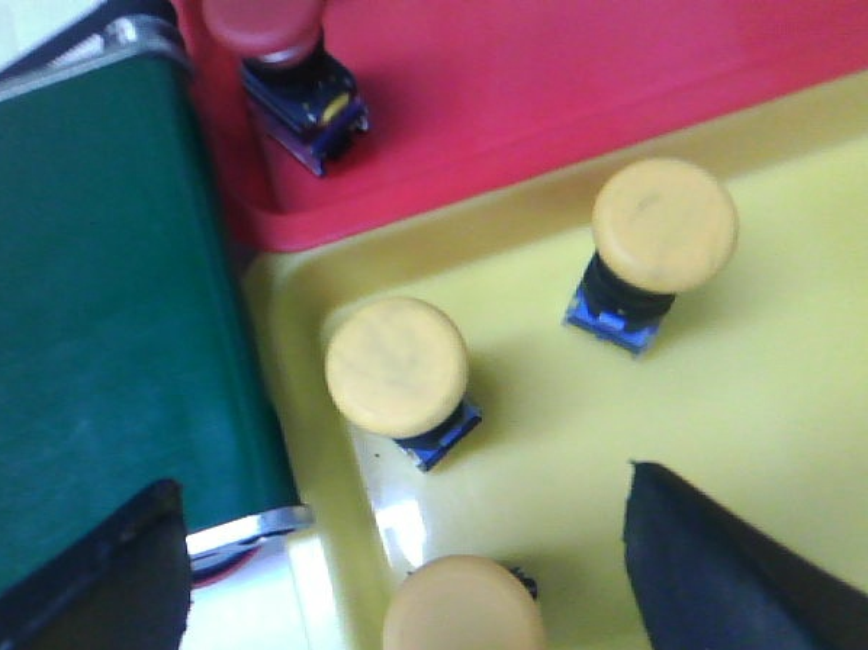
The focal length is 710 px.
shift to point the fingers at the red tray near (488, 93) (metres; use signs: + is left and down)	-0.03, -0.06
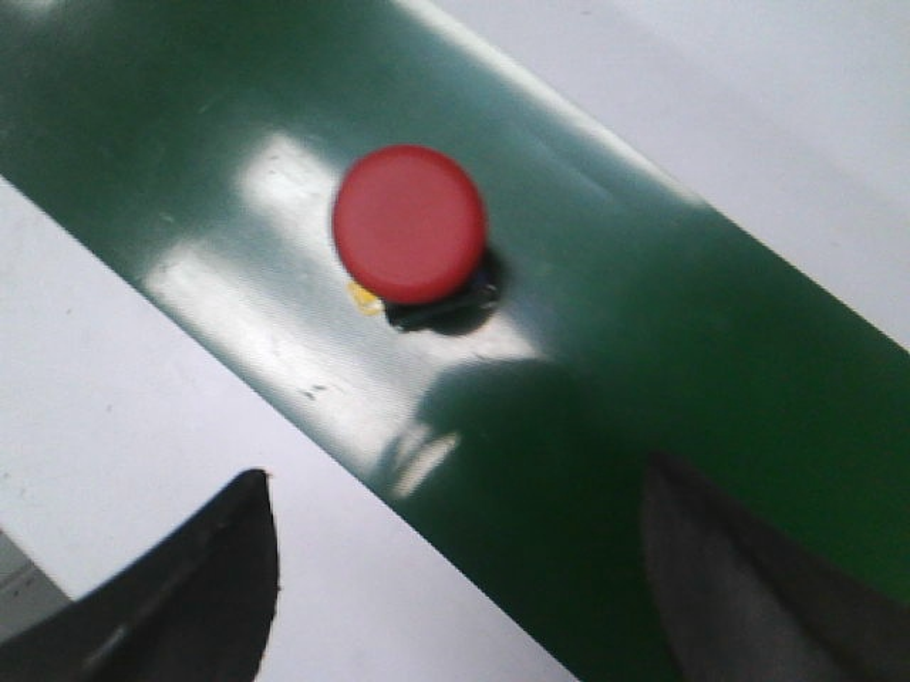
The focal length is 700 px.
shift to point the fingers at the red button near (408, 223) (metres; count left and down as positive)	0.01, -0.03
